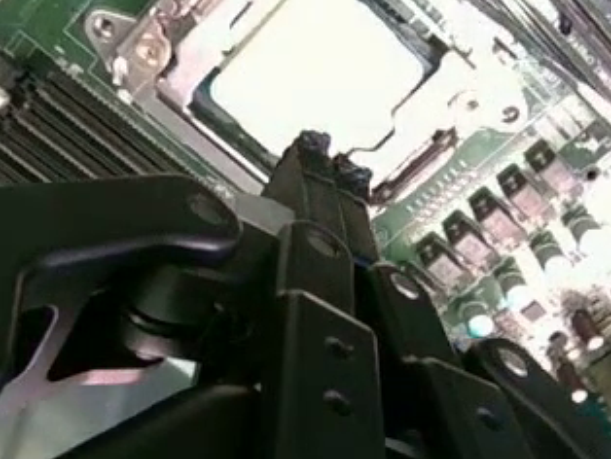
- pixel (x=207, y=160) depth from viewpoint: 8.4 in
- camera range to the cpu near (x=323, y=69): 7.6 in
- foreground pick, pixel (x=547, y=28) vs pixel (x=53, y=255): pixel (x=53, y=255)
- pixel (x=417, y=92) z-depth: 7.9 in
- pixel (x=458, y=69) depth value: 7.8 in
- pixel (x=63, y=41) observed depth: 7.7 in
- camera depth of pixel (x=417, y=170): 8.3 in
